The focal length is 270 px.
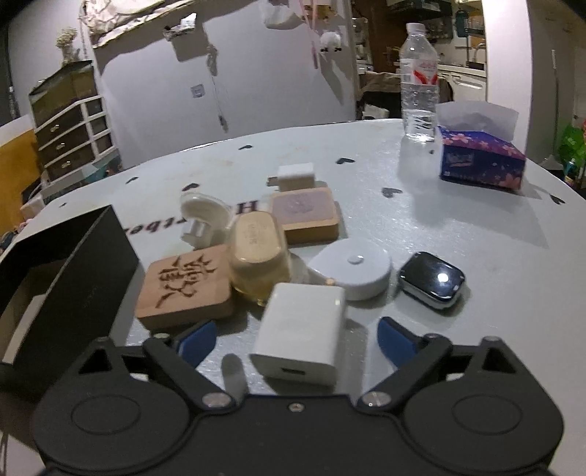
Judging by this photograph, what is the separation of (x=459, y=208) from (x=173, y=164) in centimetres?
50.5

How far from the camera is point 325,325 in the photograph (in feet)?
0.43

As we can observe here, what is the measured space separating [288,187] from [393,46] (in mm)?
3243

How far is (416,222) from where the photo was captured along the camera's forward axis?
0.23m

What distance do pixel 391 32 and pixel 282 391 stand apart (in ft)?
11.45

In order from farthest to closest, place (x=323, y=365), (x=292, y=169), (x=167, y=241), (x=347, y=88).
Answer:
(x=347, y=88)
(x=292, y=169)
(x=167, y=241)
(x=323, y=365)

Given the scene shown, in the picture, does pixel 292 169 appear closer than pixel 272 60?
Yes

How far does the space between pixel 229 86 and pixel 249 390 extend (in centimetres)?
113.1

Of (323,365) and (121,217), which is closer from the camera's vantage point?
(323,365)

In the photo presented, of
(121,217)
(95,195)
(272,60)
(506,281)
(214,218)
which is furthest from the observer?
(272,60)

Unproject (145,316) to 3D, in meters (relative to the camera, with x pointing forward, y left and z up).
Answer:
(0.159, 0.103, -0.042)

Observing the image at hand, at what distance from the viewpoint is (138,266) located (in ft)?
0.78

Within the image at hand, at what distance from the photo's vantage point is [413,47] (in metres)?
0.33

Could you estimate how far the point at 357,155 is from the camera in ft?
1.26

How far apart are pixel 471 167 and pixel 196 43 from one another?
3.598ft

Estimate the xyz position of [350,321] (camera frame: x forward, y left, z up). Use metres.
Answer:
(0.163, -0.031, -0.041)

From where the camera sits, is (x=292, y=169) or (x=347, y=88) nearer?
(x=292, y=169)

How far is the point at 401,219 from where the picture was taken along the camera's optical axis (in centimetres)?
24.0

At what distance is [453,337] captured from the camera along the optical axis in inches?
5.47

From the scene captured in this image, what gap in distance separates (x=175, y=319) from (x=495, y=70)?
1.96 meters

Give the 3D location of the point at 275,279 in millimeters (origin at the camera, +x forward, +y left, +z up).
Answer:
(167, 15, -16)

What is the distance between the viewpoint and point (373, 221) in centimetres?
24.2

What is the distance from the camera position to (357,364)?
13.9cm
